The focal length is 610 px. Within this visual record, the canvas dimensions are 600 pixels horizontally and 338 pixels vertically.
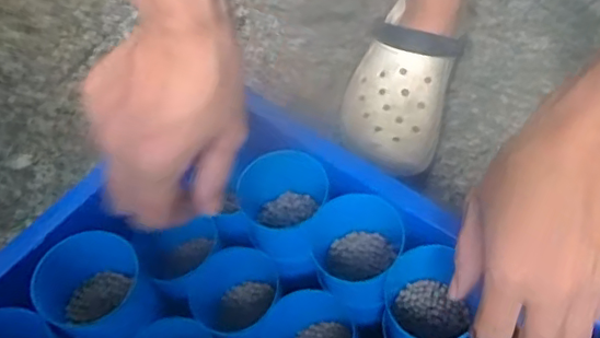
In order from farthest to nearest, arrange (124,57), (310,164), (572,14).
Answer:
1. (572,14)
2. (310,164)
3. (124,57)

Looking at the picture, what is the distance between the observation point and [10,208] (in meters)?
0.631

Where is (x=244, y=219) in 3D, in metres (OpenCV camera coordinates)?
(-0.040, 0.038, 0.478)

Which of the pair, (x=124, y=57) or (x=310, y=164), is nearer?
(x=124, y=57)

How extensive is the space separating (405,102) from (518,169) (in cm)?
30.8

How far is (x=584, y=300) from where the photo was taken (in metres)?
0.281

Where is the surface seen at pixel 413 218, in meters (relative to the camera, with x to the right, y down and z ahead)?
(0.076, 0.033, 0.403)

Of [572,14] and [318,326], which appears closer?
[318,326]

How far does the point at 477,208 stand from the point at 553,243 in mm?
45

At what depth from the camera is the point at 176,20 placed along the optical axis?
0.306m

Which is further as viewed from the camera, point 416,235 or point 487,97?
point 487,97

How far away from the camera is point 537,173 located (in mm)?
281

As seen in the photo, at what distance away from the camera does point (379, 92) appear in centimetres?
60.1

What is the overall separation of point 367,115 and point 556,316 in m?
0.343

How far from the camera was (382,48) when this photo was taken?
2.024 feet

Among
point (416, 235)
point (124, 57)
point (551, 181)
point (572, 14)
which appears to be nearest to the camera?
point (551, 181)

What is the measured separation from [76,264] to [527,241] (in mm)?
299

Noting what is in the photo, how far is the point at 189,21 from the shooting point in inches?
12.09

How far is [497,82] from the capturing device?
648mm

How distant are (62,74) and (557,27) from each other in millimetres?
567

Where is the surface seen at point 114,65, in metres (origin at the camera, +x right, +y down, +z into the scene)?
(-0.096, -0.055, 0.335)

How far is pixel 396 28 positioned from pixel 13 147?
411 mm

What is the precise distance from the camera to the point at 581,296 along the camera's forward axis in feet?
0.919
